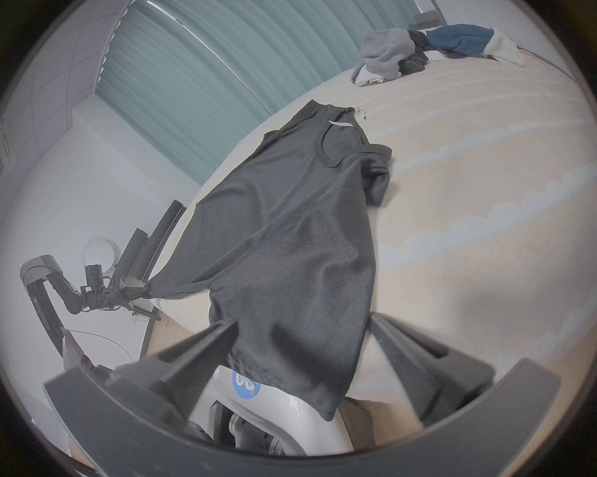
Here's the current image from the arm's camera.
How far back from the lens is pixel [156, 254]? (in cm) 167.9 cm
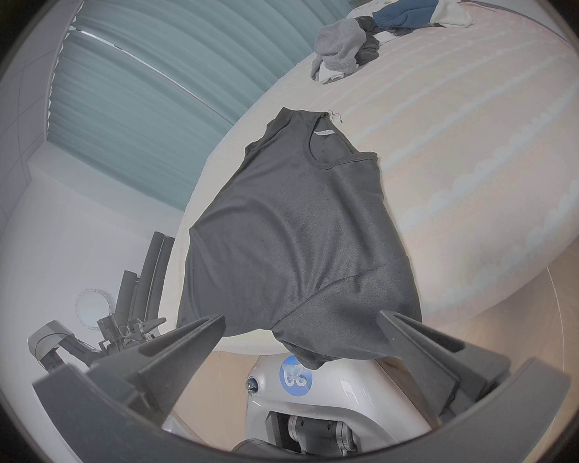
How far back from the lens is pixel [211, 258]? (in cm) 38.8 cm
